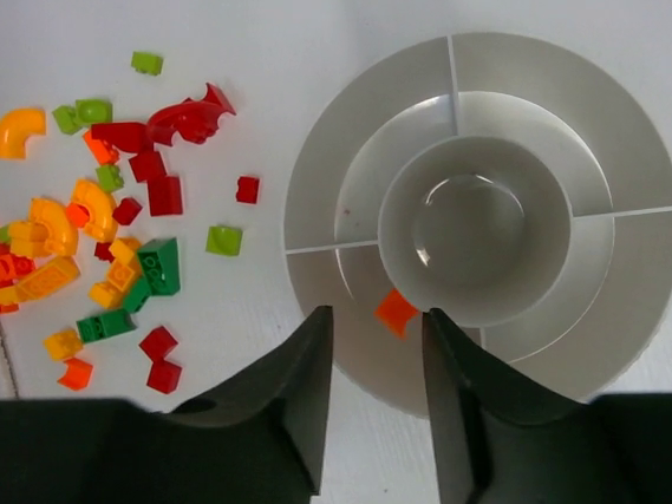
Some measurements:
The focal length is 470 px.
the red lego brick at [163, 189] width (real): 18 millimeters
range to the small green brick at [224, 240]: 279 millimeters
